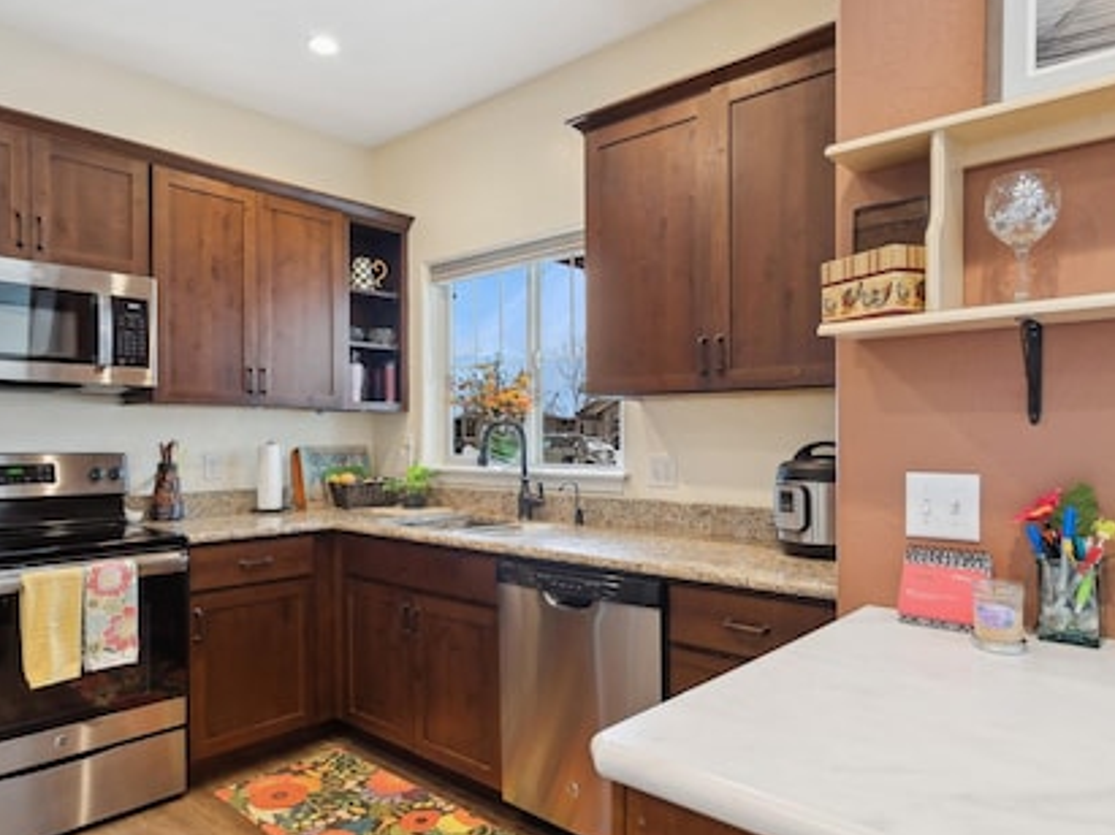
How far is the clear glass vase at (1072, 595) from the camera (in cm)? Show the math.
Opposite edges: (1063, 554), (1063, 643)
Physical span ≈ 14.7 cm
Apparent span = 643 - 554 = 89 px
Focal length ≈ 750 px
Depth = focal length · physical span / apparent span = 750 · 14.7 / 89 = 123.9 cm
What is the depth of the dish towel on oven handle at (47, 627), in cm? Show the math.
Opposite edges: (51, 568), (51, 686)
Physical span ≈ 35.9 cm
Apparent span = 686 - 568 = 118 px
Depth = focal length · physical span / apparent span = 750 · 35.9 / 118 = 228.2 cm
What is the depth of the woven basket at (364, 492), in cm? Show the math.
Opposite edges: (329, 496), (400, 493)
Physical span ≈ 33.7 cm
Apparent span = √((400 - 329)² + (496 - 493)²) = 71 px
Depth = focal length · physical span / apparent span = 750 · 33.7 / 71 = 356.0 cm
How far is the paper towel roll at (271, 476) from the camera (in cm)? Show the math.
Opposite edges: (272, 441), (269, 512)
Physical span ≈ 32.2 cm
Apparent span = √((272 - 269)² + (512 - 441)²) = 71 px
Depth = focal length · physical span / apparent span = 750 · 32.2 / 71 = 340.1 cm
